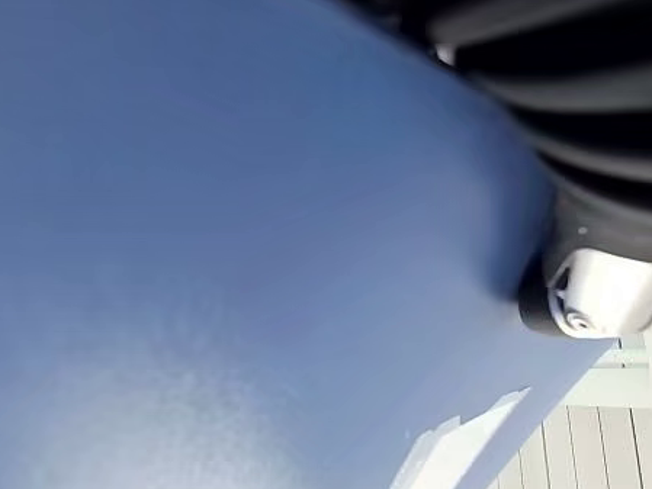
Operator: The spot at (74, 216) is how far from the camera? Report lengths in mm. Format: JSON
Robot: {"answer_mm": 62}
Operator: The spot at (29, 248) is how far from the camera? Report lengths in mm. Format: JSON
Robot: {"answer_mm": 67}
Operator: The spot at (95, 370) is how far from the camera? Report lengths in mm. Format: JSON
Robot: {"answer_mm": 76}
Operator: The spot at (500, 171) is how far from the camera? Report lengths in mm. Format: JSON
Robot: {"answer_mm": 80}
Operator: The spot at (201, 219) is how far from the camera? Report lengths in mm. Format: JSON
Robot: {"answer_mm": 67}
